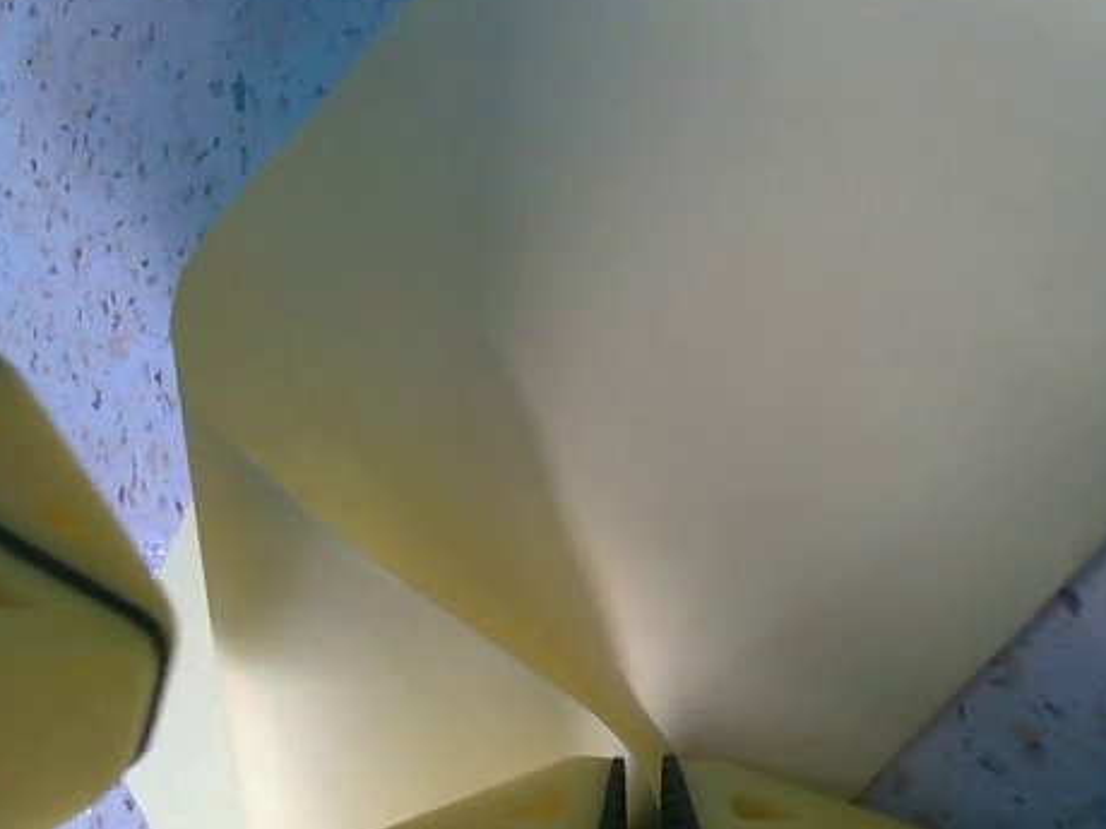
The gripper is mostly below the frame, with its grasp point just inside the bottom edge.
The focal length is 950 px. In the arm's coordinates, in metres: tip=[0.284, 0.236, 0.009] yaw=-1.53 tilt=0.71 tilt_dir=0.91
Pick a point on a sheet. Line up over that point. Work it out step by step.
Sheet: pixel (871, 301)
Where the gripper would land: (664, 793)
Error right in the picture ≈ 0.023 m
Error up in the picture ≈ 0.048 m
Picture right, in the arm's axes = (cos(yaw), sin(yaw)) = (cos(-1.53), sin(-1.53)) = (0.041, -0.999)
Picture up, in the arm's axes = (-sin(yaw), cos(yaw)) = (0.999, 0.041)
Move = error right × picture right + error up × picture up = 0.023 × (0.041, -0.999) + 0.048 × (0.999, 0.041) = (0.049, -0.021) m
Goal = tip + move = (0.284, 0.236) + (0.049, -0.021) = (0.333, 0.215) m
Length of the move = √(0.049² + (-0.021)²) = 0.053 m
Lined up already (within 0.02 m)? 0.053 ≥ 0.02, so no
